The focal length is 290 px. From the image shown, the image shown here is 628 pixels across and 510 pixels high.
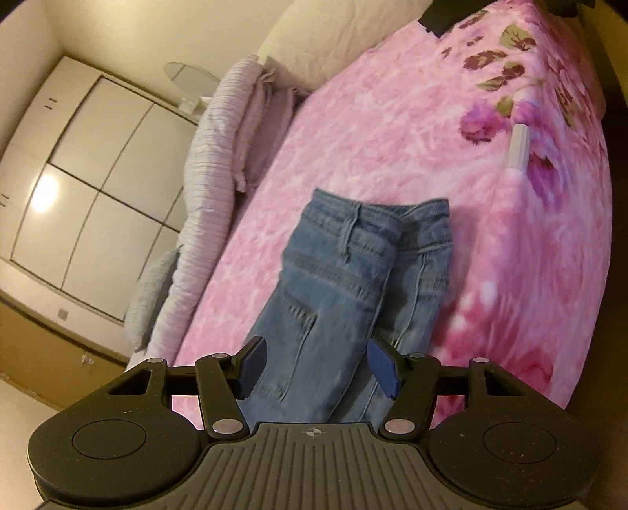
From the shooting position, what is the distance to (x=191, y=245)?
2.817 feet

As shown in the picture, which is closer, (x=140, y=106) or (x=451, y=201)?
(x=451, y=201)

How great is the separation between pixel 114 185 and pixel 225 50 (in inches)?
53.80

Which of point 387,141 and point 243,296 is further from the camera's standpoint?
point 243,296

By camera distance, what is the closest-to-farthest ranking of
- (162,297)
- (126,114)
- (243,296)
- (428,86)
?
1. (428,86)
2. (243,296)
3. (162,297)
4. (126,114)

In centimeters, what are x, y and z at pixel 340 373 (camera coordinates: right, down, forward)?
(2.0, 7.6, 21.1)

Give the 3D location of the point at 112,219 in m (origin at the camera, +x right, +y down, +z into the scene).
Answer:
(-1.535, -0.404, 1.830)

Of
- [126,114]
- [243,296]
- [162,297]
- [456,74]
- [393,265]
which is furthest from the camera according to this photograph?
[126,114]

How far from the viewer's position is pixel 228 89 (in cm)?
80.2

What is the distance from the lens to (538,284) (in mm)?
196

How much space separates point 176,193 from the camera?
2039 mm

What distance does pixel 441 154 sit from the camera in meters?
0.256

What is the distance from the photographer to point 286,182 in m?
0.674

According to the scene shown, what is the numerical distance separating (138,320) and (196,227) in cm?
40.3

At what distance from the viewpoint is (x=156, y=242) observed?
2016 millimetres

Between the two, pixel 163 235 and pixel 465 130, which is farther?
pixel 163 235

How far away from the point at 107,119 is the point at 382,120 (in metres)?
2.379

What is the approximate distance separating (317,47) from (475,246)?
0.833m

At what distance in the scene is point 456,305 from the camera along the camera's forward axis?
18.6 cm

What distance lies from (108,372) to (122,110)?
2120 mm

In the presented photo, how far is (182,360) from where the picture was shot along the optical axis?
0.785 meters

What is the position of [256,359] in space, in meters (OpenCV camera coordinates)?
(-0.022, 0.034, 0.108)

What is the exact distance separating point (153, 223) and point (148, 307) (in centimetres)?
136.0
